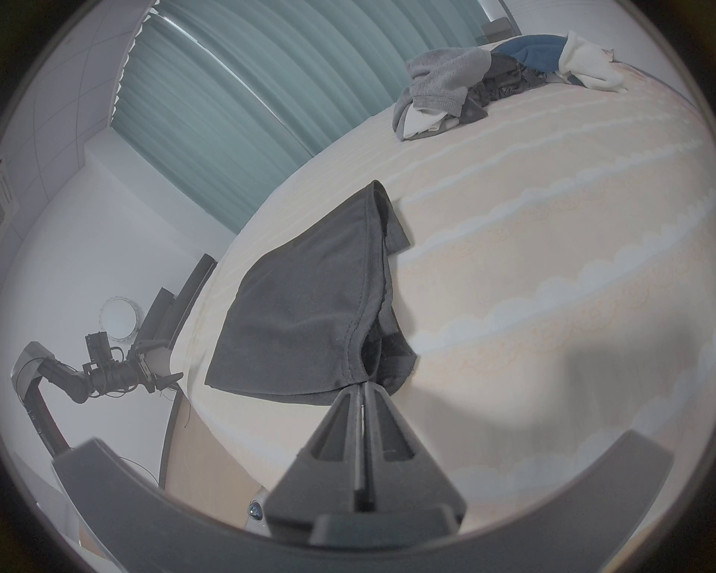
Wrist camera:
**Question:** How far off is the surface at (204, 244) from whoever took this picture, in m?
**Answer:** Looks like 1.981m.

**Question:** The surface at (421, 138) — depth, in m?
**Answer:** The camera is 0.276m from the surface at (421, 138).

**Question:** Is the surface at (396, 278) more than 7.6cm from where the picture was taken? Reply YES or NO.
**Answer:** YES

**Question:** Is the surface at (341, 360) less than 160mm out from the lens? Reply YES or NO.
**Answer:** YES

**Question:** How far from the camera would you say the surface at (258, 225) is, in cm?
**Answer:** 76.6cm from the camera.

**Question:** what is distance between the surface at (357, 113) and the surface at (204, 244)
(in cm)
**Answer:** approx 221.8cm

